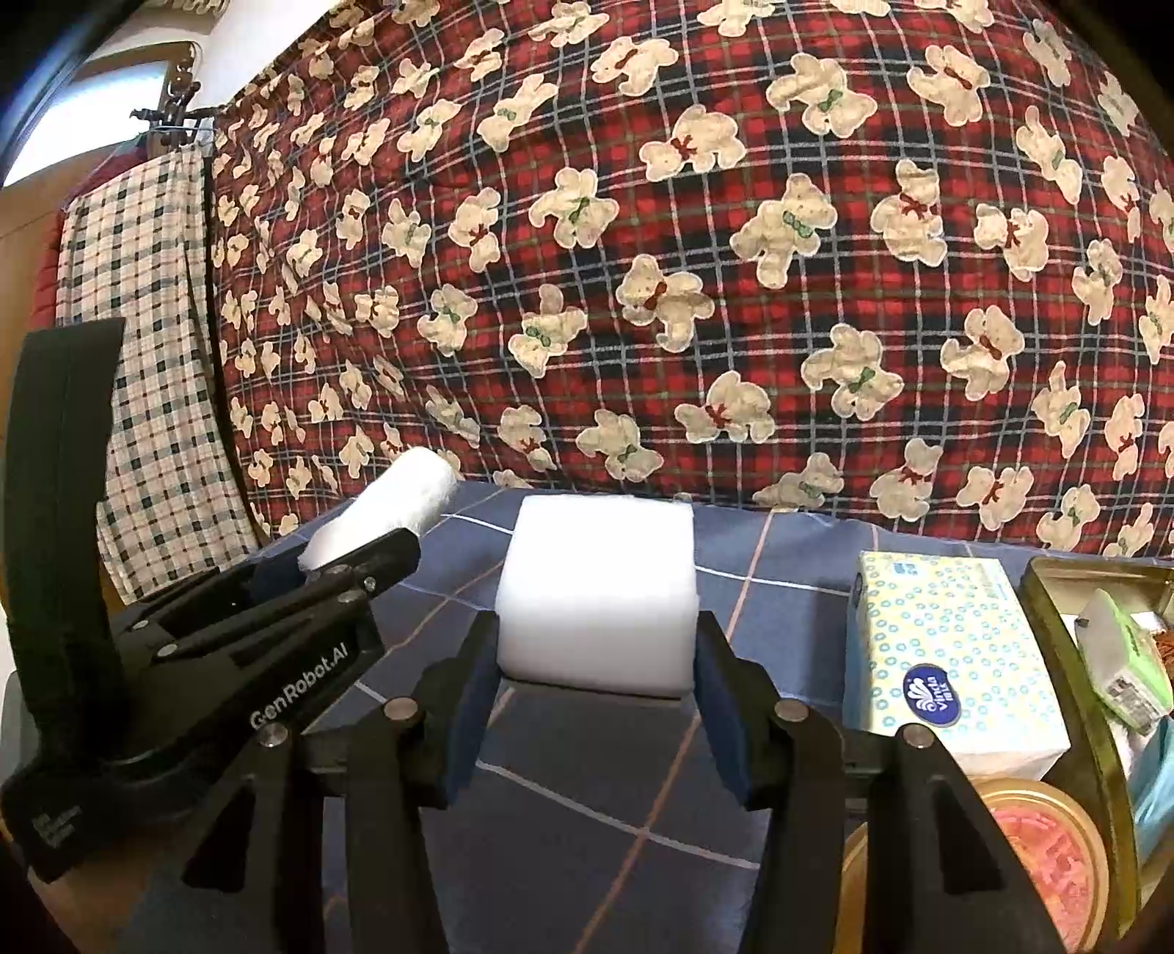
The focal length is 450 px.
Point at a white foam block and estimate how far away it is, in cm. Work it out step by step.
Pixel: (596, 594)
Endpoints: (499, 585), (698, 600)
Size in the image = √((698 - 499)² + (600 - 585)²) = 200 px
Physical size ≈ 5.3 cm
Distance = focal length · physical size / size in the image = 450 · 5.3 / 200 = 11.9 cm
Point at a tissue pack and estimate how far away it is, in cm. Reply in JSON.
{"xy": [943, 650], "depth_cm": 13.0}
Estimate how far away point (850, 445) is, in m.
0.297
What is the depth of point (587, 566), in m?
0.121
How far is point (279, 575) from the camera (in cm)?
14.2
